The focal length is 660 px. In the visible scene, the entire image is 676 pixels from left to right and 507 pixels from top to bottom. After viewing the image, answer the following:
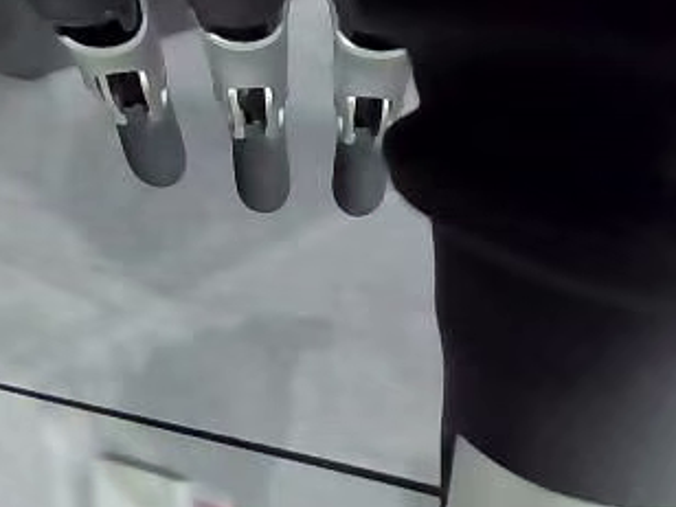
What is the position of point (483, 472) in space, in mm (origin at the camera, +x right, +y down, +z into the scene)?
(18, 27, 78)

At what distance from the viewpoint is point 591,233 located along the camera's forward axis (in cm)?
5.6

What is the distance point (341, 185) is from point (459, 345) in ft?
0.38

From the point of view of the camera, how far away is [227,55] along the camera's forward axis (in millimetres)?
148

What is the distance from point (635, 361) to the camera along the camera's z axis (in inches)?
2.40

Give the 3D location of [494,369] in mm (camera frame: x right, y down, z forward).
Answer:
(17, 13, 70)

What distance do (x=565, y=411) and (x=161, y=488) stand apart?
386 millimetres

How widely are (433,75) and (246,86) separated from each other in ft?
0.32

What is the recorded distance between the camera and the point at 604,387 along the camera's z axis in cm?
6.3

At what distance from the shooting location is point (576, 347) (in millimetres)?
63

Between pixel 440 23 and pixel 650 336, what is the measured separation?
0.04 meters

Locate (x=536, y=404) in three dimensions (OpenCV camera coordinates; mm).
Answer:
(21, 16, 68)

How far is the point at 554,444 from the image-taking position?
6.9 centimetres

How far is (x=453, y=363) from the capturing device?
7.8 cm

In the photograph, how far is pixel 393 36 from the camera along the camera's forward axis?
70mm

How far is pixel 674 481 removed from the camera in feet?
0.22

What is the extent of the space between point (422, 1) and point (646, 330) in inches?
1.47
